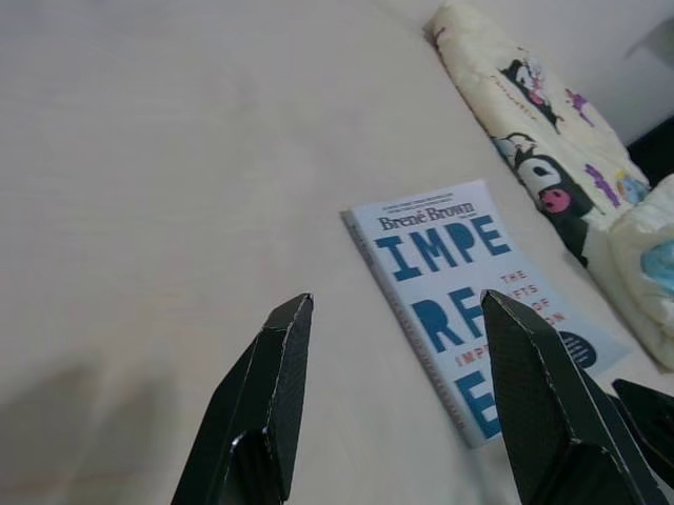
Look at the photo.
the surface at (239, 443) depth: 66 mm
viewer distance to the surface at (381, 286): 297 mm
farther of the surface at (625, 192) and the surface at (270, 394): The surface at (625, 192)
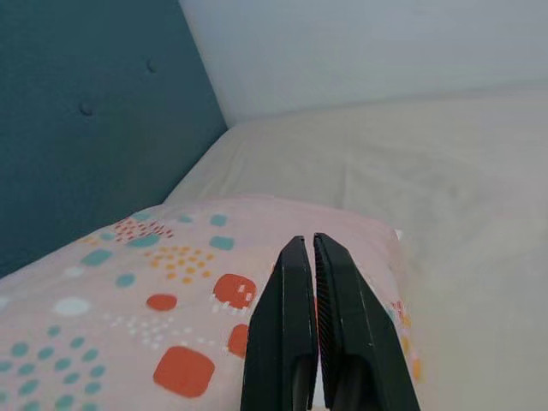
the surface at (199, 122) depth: 926 mm
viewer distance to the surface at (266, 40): 868 mm
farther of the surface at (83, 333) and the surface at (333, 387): The surface at (83, 333)
